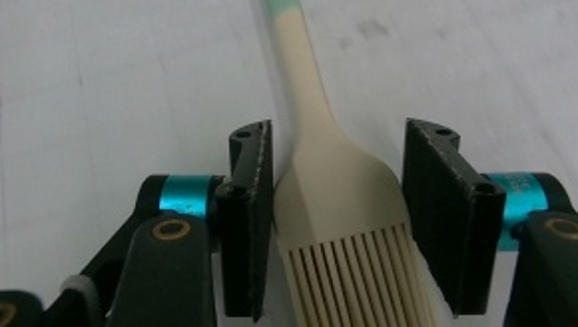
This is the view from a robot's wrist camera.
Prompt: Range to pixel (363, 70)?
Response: 12.5 cm

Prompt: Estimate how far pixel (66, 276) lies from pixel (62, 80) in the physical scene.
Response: 5.7 cm

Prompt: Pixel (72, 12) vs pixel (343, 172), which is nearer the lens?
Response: Pixel (343, 172)

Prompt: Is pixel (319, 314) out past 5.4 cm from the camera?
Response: Yes

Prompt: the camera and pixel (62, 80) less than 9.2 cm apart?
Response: No

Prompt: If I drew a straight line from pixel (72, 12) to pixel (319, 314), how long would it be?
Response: 12.0 cm

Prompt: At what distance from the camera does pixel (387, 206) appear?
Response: 9.1 cm

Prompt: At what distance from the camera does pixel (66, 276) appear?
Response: 10.7 cm

